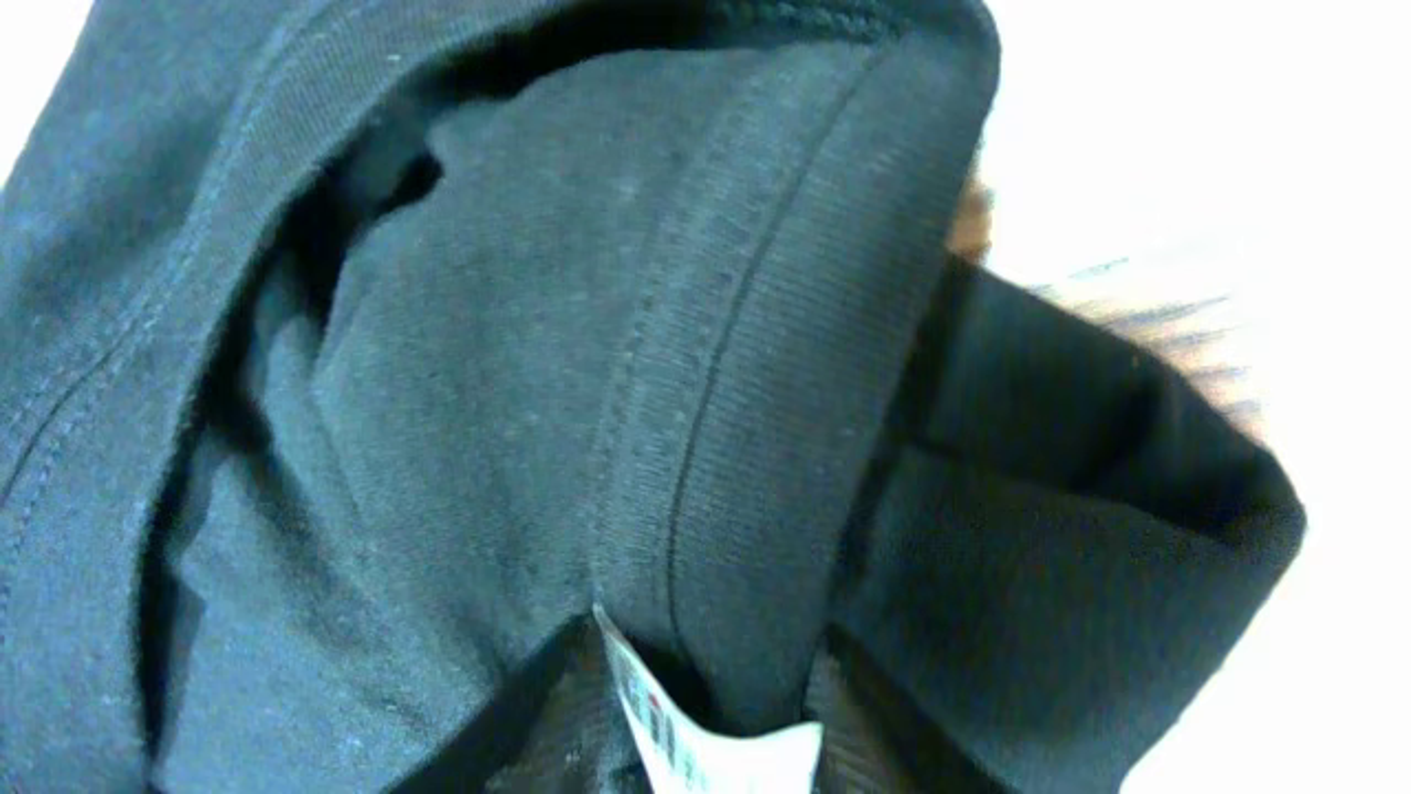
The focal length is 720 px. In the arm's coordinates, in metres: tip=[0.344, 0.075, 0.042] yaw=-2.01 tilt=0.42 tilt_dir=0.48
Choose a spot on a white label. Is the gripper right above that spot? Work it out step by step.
White label: pixel (704, 757)
Spot straight below the gripper: (697, 656)
Error right in the picture ~ 0.005 m
Error up in the picture ~ -0.004 m
Picture right, in the arm's axes = (cos(yaw), sin(yaw)) = (cos(-2.01), sin(-2.01)) = (-0.425, -0.905)
Picture up, in the arm's axes = (-sin(yaw), cos(yaw)) = (0.905, -0.425)
Move = error right * picture right + error up * picture up = 0.005 * (-0.425, -0.905) + (-0.004) * (0.905, -0.425) = (-0.006, -0.003) m
Target = tip + move = (0.344, 0.075) + (-0.006, -0.003) = (0.338, 0.072) m
Distance to move = sqrt((-0.006)**2 + (-0.003)**2) = 0.007 m
Lined up (within 0.02 m)? 0.007 < 0.02, so yes
